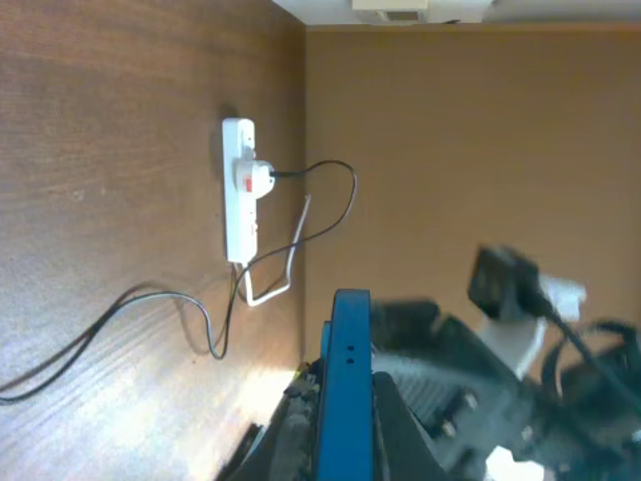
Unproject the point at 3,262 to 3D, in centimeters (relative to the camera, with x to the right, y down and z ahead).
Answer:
(-21.8, 1.5, 31.6)

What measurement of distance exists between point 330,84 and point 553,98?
0.465 meters

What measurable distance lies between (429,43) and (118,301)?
30.29 inches

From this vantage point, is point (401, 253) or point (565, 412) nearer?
point (565, 412)

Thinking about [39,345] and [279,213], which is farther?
[279,213]

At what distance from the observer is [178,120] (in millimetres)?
506

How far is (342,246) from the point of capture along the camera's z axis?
1.043 metres

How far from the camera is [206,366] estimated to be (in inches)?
24.14

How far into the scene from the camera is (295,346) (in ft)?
3.436

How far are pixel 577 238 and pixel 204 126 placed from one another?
77.1 centimetres

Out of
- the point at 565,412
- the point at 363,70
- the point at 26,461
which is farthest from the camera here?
the point at 363,70

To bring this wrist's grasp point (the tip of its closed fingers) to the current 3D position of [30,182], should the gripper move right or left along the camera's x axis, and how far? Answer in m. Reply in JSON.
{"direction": "left", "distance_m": 0.217}

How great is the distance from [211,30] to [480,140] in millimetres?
579

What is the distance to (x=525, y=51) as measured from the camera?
32.64 inches

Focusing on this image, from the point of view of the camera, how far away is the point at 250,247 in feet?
2.201

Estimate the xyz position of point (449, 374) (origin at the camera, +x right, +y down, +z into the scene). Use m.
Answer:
(0.071, 0.074, 0.232)

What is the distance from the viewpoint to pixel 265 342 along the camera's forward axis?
0.843 metres

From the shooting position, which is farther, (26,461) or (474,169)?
(474,169)

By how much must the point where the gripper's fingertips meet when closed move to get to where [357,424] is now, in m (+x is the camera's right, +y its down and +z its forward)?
(0.000, -0.001, -0.018)

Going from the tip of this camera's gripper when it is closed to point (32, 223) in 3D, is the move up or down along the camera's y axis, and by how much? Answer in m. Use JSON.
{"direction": "up", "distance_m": 0.046}

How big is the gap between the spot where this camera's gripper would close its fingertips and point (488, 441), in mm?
192

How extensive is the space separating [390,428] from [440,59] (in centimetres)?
93.6

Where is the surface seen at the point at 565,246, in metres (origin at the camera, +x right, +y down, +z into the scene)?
(0.526, 0.013, 0.887)

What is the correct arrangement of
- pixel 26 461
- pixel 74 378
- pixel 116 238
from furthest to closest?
pixel 116 238, pixel 74 378, pixel 26 461

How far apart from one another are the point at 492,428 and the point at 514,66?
0.810 meters

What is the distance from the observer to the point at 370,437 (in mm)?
74

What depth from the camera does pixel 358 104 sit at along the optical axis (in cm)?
94.9
